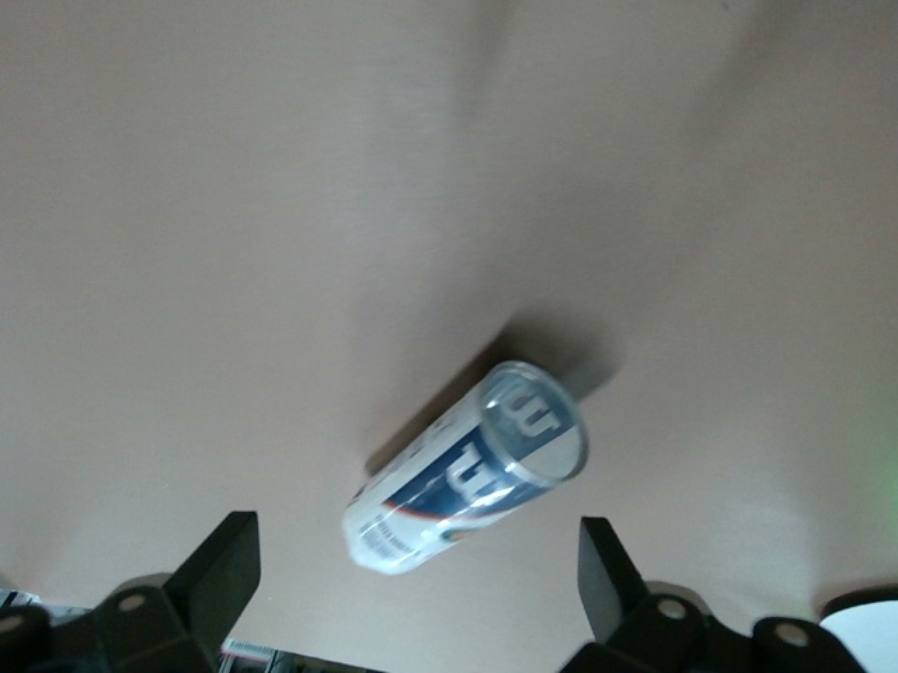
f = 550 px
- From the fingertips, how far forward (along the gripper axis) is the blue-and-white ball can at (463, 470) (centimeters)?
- 12.8 cm.
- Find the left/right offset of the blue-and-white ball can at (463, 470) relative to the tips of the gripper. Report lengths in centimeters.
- 1.6 cm to the right.
